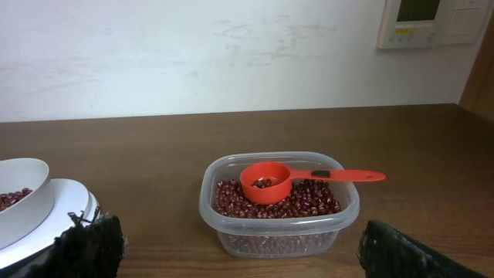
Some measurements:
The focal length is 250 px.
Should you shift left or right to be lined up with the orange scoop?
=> right
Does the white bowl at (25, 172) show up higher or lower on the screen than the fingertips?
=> higher
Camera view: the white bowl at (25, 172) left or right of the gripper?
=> left
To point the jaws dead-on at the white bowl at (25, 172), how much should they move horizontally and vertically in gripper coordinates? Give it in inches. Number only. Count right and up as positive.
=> -10.8, -3.8
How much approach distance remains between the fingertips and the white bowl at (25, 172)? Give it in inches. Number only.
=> 7.5
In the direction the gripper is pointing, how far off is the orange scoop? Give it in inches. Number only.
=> 7.5
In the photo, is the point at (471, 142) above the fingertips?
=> yes
